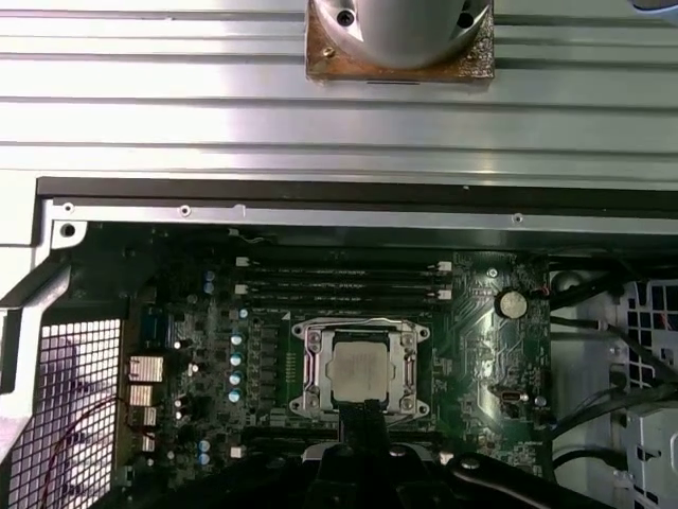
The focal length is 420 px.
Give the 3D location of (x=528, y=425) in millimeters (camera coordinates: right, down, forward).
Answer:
(142, 124, 309)

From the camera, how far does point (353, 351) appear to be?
307 millimetres

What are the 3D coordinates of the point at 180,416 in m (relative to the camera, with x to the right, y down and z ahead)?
(-0.112, 0.113, 0.300)

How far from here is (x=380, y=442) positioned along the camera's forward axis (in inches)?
4.92

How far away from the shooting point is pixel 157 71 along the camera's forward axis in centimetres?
35.7

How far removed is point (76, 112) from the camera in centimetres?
35.4

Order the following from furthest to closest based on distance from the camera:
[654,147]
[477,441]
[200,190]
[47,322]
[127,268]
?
[654,147], [477,441], [127,268], [47,322], [200,190]

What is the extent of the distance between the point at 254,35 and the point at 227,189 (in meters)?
0.248

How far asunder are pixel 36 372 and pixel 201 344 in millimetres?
135

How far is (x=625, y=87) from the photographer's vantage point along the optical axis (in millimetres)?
352

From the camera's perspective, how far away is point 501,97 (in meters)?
0.354

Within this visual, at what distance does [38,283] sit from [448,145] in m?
0.301

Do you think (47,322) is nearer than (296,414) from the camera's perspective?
Yes

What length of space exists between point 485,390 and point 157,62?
1.243 ft

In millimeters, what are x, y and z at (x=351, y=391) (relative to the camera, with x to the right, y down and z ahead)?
(10, 96, 305)

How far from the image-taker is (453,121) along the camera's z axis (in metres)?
0.353

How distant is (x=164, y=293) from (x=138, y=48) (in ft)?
0.706

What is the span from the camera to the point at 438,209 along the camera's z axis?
172 millimetres

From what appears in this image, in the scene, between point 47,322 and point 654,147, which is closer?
point 47,322

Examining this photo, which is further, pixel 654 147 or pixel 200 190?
pixel 654 147

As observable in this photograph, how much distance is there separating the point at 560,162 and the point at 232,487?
35.4 cm

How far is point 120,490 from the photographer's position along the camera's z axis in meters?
0.280

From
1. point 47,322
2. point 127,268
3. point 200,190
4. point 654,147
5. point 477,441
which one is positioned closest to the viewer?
point 200,190
